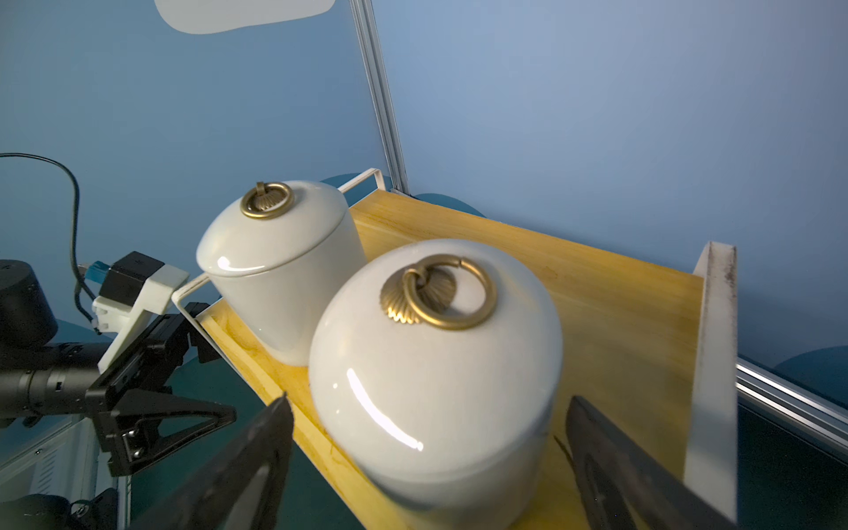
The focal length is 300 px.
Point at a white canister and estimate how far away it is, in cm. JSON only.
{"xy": [437, 359], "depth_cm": 7.2}
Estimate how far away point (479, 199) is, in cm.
65.7
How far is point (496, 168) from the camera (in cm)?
58.2
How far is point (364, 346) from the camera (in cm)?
7.8
